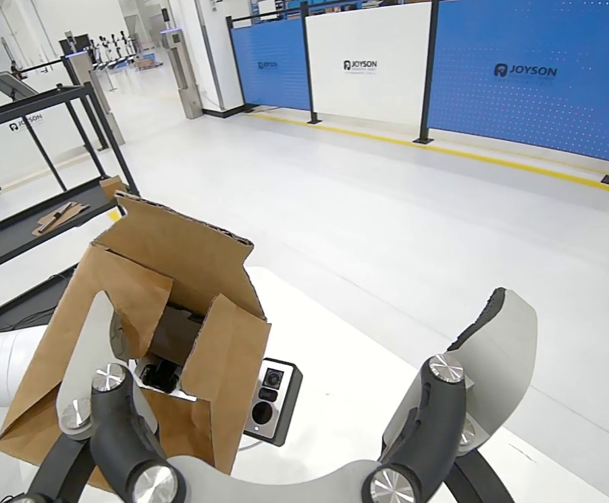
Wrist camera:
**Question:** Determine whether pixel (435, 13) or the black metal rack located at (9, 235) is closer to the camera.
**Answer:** The black metal rack located at (9, 235)

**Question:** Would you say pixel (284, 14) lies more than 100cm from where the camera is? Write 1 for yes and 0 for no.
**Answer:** 1

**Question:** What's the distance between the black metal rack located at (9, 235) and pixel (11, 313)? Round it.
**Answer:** Approx. 39cm

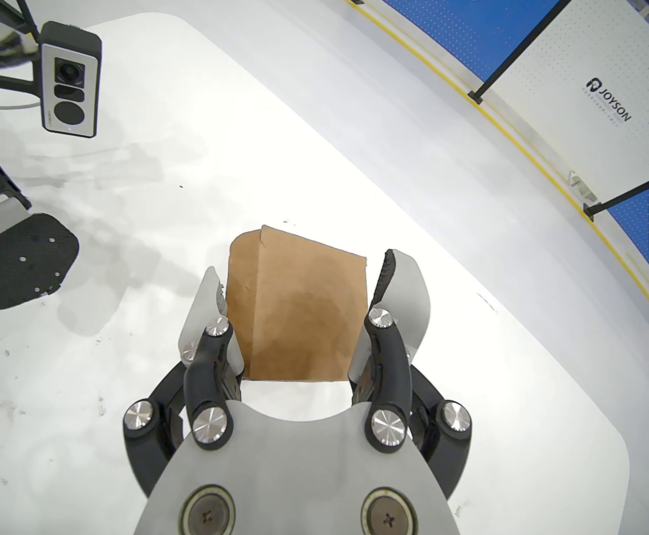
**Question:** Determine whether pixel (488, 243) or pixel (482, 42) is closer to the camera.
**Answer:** Pixel (488, 243)

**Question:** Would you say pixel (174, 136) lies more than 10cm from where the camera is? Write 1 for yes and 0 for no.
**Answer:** 1

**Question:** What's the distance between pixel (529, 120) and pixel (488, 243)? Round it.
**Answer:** Approx. 142cm

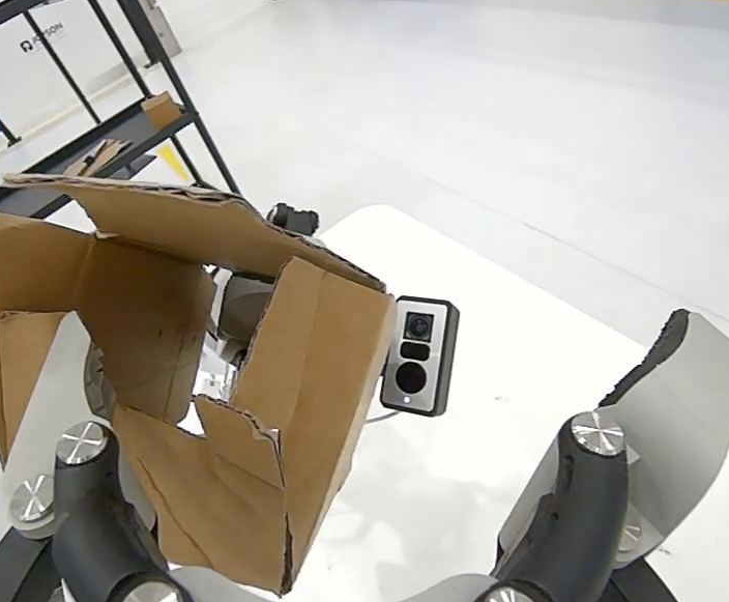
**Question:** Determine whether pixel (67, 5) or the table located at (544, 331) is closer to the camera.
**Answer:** The table located at (544, 331)

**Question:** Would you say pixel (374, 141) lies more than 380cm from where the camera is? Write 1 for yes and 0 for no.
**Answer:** 0

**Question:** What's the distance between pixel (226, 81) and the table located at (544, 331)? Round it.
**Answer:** Approx. 326cm

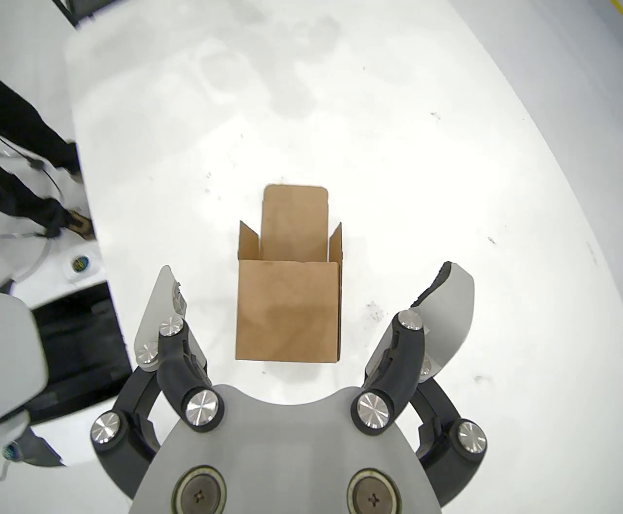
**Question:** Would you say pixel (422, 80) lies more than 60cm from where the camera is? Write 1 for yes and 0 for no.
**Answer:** 0

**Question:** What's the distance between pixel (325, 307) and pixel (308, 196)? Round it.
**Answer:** Approx. 14cm

